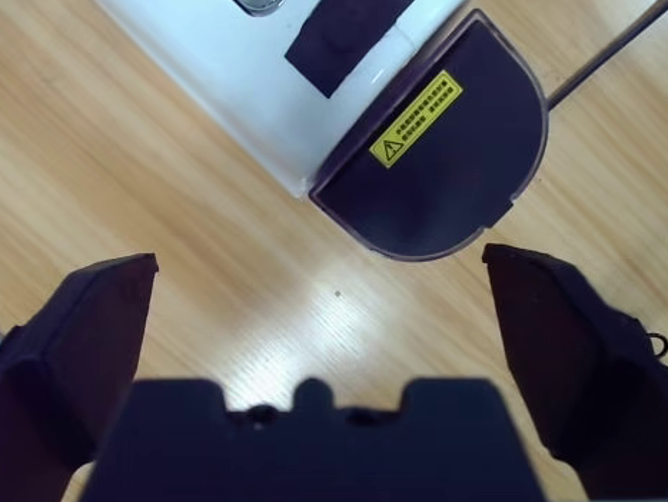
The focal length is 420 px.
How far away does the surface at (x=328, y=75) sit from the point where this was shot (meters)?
Approximately 0.138 m

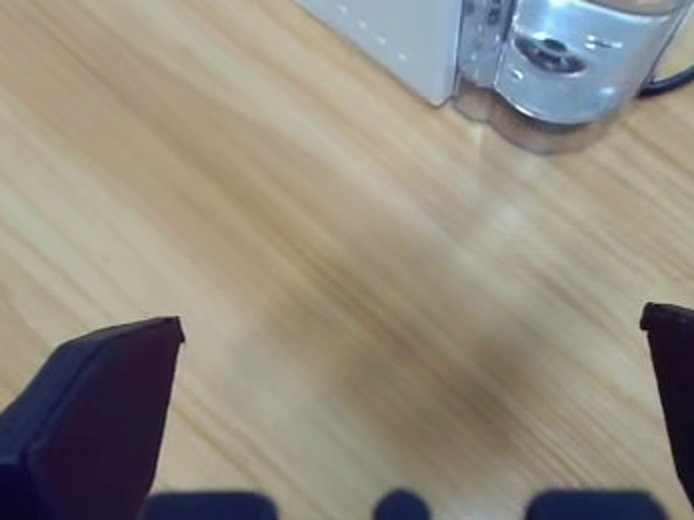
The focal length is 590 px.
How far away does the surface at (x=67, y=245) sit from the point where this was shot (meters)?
Approximately 0.285 m

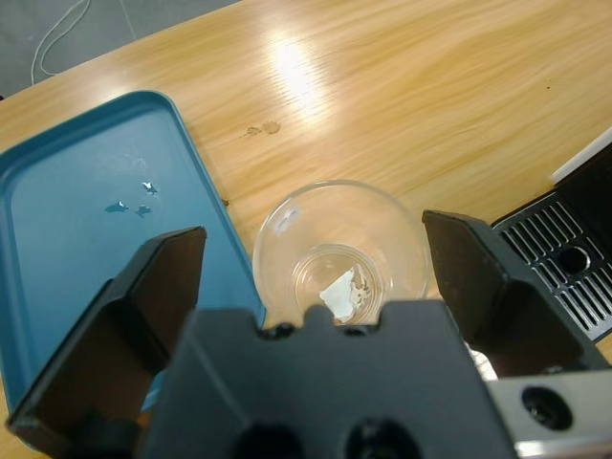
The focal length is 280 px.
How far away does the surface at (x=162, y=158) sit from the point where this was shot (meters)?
Approximately 0.228 m

